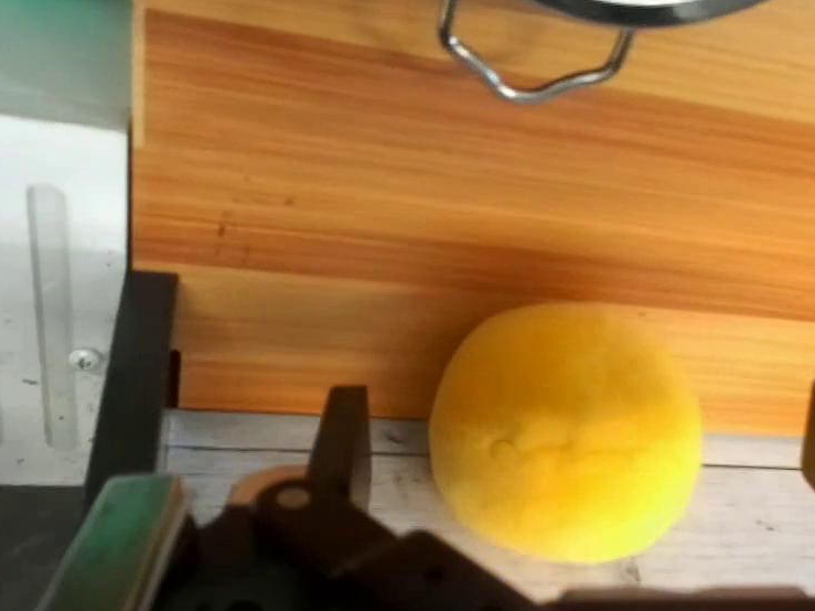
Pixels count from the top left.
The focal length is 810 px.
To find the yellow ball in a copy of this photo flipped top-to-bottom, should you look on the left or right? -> Right
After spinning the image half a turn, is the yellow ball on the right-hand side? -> No
